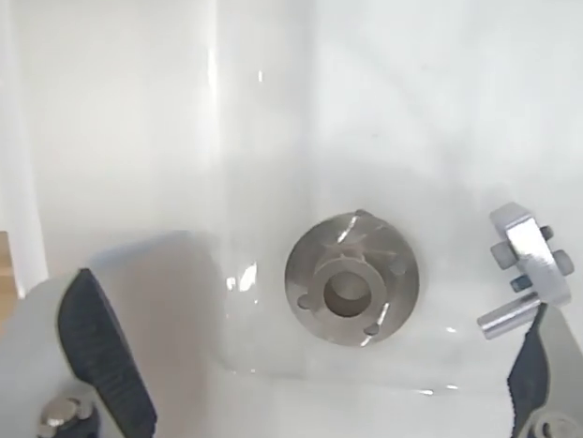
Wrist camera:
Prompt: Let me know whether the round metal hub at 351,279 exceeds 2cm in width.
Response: yes

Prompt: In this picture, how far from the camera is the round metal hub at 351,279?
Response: 17.6cm.

